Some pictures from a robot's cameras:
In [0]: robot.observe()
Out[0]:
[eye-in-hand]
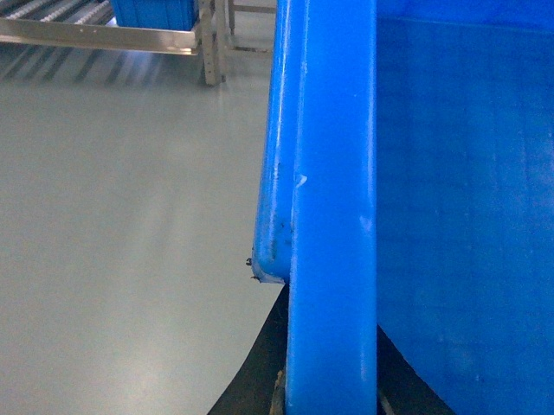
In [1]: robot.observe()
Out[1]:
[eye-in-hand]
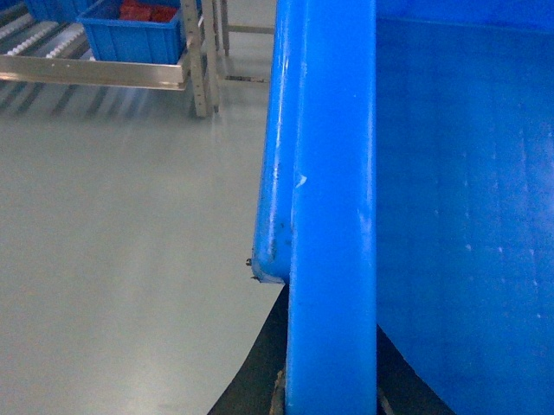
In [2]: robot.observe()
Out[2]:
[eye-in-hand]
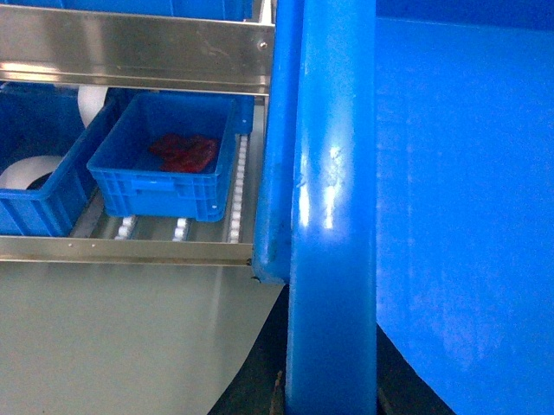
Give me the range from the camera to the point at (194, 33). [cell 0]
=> Roughly 148.3 cm.
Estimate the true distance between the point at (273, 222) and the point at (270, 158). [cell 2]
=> My estimate is 1.5 cm.
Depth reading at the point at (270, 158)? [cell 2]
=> Maybe 8.2 cm.
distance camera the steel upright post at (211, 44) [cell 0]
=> It's roughly 164.1 cm from the lens.
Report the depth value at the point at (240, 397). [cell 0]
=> About 6.3 cm from the camera.
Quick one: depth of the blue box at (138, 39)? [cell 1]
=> 128.9 cm.
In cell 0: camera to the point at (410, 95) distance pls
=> 25.0 cm.
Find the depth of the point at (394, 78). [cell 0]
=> I'd estimate 25.2 cm.
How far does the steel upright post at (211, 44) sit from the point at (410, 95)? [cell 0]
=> My estimate is 162.6 cm.
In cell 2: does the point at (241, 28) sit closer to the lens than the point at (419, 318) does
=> nope
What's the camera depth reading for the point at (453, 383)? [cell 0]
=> 20.7 cm, roughly.
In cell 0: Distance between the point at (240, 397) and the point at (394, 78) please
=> I'd say 24.7 cm.
